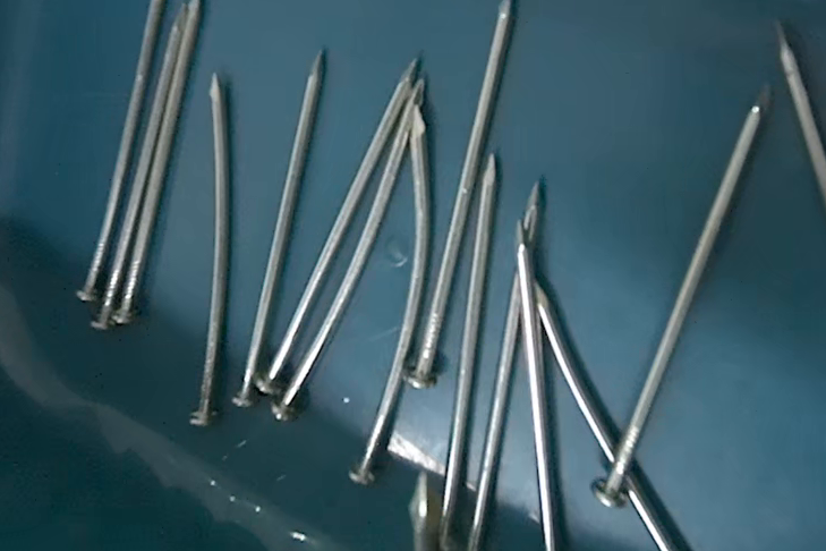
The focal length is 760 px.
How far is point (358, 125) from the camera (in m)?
0.157
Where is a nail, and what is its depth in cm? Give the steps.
Position in the image: (743, 149)
Edges: (604, 503), (755, 96)
Size in the image = sqrt((755 - 604)^2 + (503 - 96)^2) = 434 px
True size ≈ 7.3 cm
Distance from the camera = focal length * true size / size in the image = 760 * 7.3 / 434 = 12.8 cm
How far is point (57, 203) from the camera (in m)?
0.188
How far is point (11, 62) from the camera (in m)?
0.186
